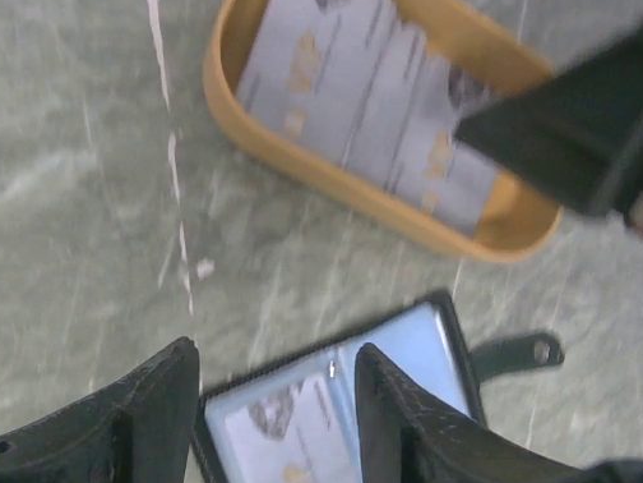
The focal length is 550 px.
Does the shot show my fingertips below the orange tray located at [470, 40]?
yes
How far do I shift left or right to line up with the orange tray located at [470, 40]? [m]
0.089 meters to the right
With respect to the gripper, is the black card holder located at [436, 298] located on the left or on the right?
right
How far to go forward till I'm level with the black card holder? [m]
0.105 meters
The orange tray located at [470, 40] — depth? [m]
0.270 meters
